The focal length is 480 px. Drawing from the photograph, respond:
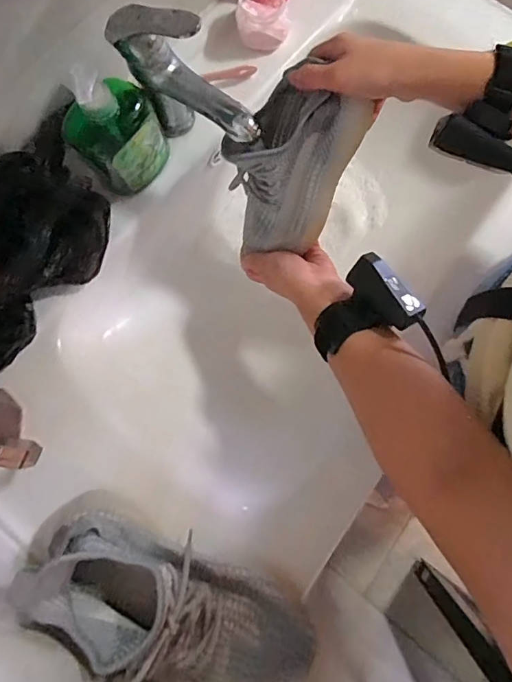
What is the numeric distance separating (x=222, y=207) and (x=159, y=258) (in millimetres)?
111

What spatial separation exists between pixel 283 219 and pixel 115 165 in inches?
6.74

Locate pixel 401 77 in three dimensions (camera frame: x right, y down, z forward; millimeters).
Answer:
(120, -219, 339)

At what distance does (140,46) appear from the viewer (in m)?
0.38

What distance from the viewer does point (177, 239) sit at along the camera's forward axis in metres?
0.63

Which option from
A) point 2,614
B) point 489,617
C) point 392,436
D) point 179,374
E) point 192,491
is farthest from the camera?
point 179,374

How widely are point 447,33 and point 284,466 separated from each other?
563mm

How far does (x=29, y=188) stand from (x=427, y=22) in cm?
51.4

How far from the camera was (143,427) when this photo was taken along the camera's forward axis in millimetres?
544

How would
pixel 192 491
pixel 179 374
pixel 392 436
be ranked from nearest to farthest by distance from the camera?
pixel 392 436 → pixel 192 491 → pixel 179 374

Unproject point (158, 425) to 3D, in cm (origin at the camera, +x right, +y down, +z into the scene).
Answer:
(-9.6, 6.9, 55.1)

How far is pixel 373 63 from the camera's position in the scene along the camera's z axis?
0.34 meters

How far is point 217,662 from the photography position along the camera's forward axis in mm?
461

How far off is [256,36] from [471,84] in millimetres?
292

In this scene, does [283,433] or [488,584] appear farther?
[283,433]

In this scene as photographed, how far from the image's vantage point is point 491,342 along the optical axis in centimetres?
39.3

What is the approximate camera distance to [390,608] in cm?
125.6

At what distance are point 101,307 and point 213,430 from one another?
0.605ft

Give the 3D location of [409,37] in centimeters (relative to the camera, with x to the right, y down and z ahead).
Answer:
(20.3, -40.4, 53.0)

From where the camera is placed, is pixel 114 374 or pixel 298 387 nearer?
pixel 114 374

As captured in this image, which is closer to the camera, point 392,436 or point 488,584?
point 488,584

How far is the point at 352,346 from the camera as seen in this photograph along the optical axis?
419 mm

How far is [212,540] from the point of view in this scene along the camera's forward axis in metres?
0.50
